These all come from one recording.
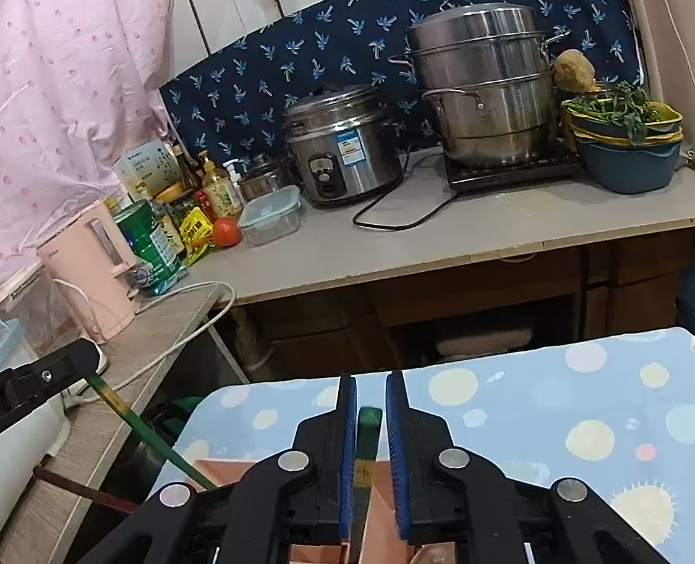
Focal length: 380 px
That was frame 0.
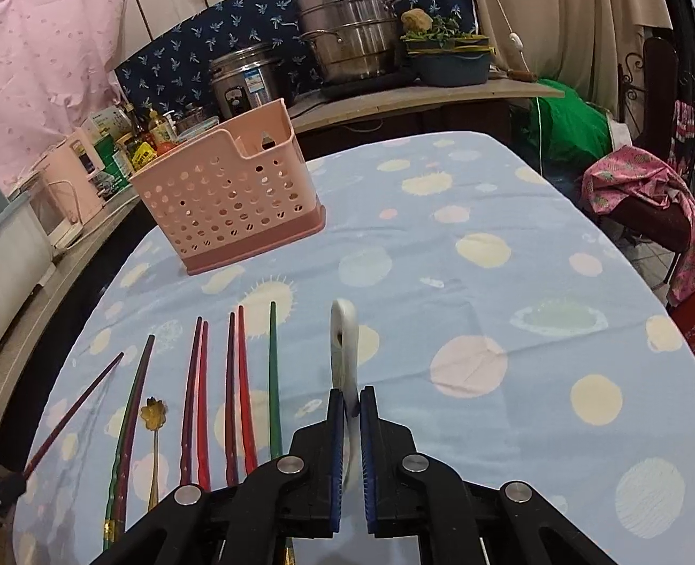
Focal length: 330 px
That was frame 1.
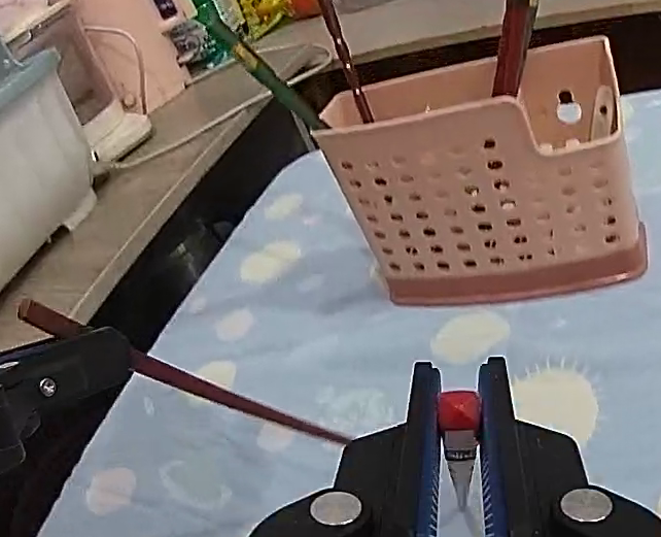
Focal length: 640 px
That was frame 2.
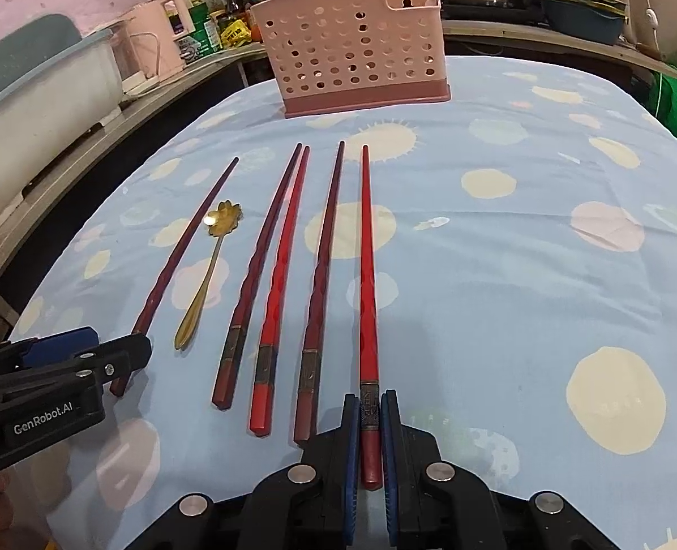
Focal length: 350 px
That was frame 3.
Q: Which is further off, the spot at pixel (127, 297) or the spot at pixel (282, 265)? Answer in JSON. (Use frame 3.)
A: {"answer": "spot at pixel (127, 297)"}
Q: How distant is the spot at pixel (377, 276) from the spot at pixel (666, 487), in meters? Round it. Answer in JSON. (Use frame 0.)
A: {"answer_m": 0.49}
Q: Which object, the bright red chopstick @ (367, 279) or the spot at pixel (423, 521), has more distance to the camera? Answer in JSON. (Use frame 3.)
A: {"answer": "bright red chopstick @ (367, 279)"}
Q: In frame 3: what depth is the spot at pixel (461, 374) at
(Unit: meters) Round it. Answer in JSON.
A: {"answer_m": 0.12}
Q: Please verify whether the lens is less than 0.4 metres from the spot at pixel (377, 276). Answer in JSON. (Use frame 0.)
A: {"answer": false}
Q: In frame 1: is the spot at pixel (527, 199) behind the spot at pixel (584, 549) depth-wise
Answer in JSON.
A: {"answer": true}
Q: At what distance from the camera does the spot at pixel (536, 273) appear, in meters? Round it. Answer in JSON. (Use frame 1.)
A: {"answer_m": 0.23}
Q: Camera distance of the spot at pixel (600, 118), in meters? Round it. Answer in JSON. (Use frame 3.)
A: {"answer_m": 0.26}
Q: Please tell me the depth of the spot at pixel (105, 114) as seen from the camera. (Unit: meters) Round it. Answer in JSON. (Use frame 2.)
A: {"answer_m": 0.82}
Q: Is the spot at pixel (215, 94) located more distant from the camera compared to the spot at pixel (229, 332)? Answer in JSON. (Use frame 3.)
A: {"answer": true}
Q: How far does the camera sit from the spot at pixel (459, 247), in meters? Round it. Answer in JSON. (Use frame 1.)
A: {"answer_m": 0.28}
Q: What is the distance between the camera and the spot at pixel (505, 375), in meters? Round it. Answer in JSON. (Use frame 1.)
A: {"answer_m": 0.18}
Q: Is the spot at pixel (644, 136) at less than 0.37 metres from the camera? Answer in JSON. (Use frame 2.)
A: {"answer": false}
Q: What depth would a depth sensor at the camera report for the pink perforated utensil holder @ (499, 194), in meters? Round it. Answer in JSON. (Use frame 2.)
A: {"answer_m": 0.37}
